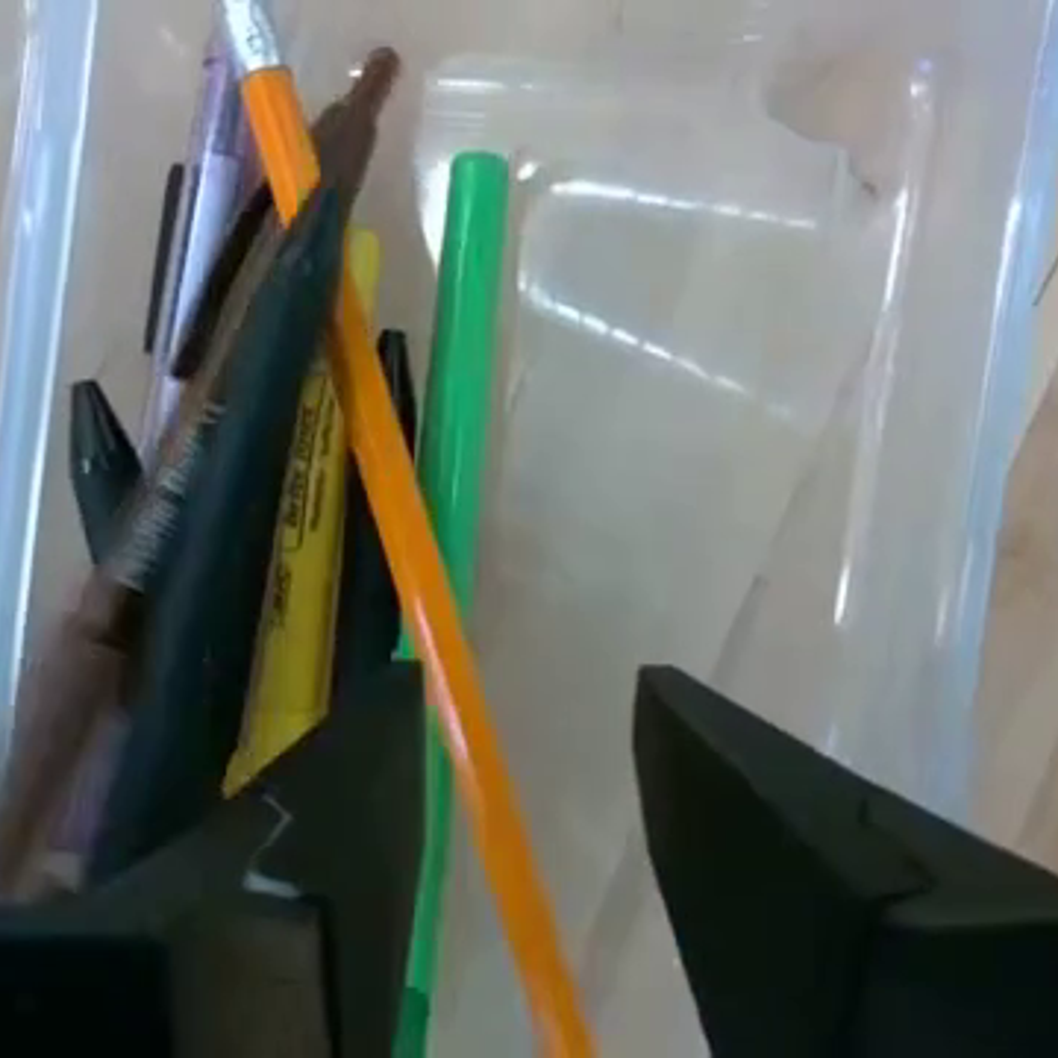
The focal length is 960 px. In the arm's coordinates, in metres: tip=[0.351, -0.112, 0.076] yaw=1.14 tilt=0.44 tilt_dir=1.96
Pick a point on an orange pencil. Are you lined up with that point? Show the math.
Orange pencil: pixel (348, 351)
Where the gripper would land: (385, 629)
Offset right in the picture ~ -0.013 m
Offset up in the picture ~ 0.046 m
Picture right, in the arm's axes = (cos(yaw), sin(yaw)) = (cos(1.14), sin(1.14)) = (0.418, 0.909)
Picture up, in the arm's axes = (-sin(yaw), cos(yaw)) = (-0.909, 0.418)
Move = offset right * picture right + offset up * picture up = -0.013 * (0.418, 0.909) + 0.046 * (-0.909, 0.418) = (-0.047, 0.007) m
Target = tip + move = (0.351, -0.112) + (-0.047, 0.007) = (0.304, -0.105) m
Length of the move = sqrt((-0.047)**2 + 0.007**2) = 0.048 m
Lined up (within 0.02 m)? 0.048 >= 0.02, so no
